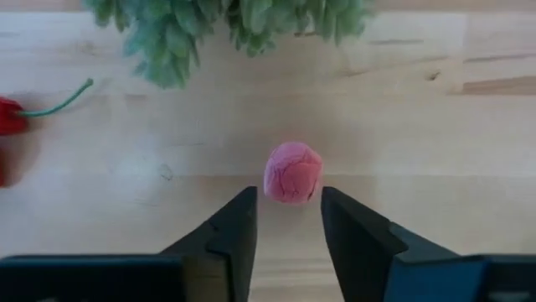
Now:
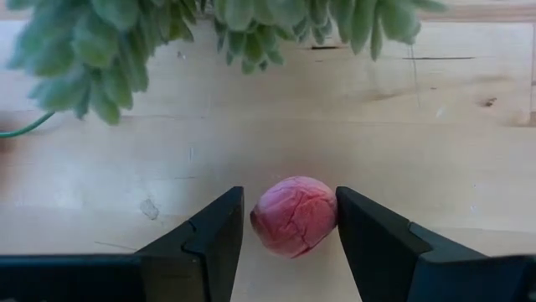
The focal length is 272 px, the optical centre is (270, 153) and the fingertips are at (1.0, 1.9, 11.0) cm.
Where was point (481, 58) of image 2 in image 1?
[426, 41]
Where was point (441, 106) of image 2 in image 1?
[396, 80]
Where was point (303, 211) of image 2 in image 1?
[298, 175]
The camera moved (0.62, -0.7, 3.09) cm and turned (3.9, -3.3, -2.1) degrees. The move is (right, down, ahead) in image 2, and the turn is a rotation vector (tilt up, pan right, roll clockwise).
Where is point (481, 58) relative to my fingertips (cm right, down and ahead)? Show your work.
Same point in image 1: (426, 41)
Lens distortion: small
With the camera's turn undone = (426, 41) rotated by (-3.9, 3.3, 2.1) degrees = (447, 65)
Disparity in x = 447 − 481 = -34 px
Pixels from centre = 447 − 270 = 177 px
Depth = (focal length × move right − pixels from centre × move ahead) / disparity = (272 × 0.62 − 177 × 3.09) / (-34) = (168.64 − 546.93) / (-34) = -378.29 / (-34) = 11.1 cm
Right of the camera ≈ 8.7 cm
Down from the camera ≈ -4.0 cm
From the fingertips = (right, down, depth) − fingertips = (8.7, -4.0, 11.1) − (1.0, 1.9, 11.0) = (7.7, -5.9, 0.1) cm
Would closing now pinch that exact spot? no
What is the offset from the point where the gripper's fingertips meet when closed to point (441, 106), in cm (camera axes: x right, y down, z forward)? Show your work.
Same point in image 1: (396, 80)
Lens distortion: small
With the camera's turn undone = (396, 80) rotated by (-3.9, 3.3, 2.1) degrees = (416, 103)
Disparity in x = 416 − 441 = -25 px
Pixels from centre = 416 − 270 = 146 px
Depth = (focal length × move right − pixels from centre × move ahead) / disparity = (272 × 0.62 − 146 × 3.09) / (-25) = (168.64 − 451.14) / (-25) = -282.5 / (-25) = 11.3 cm
Right of the camera = (x − centre x) × depth / focal length = (441 − 270) × 11.3 / 272 = 7.1 cm
Down from the camera = (y − centre y) × depth / focal length = (106 − 153) × 11.3 / 272 = -2.0 cm
From the fingertips = (right, down, depth) − fingertips = (7.1, -2.0, 11.3) − (1.0, 1.9, 11.0) = (6.1, -3.9, 0.3) cm
Would closing now pinch that exact spot? no
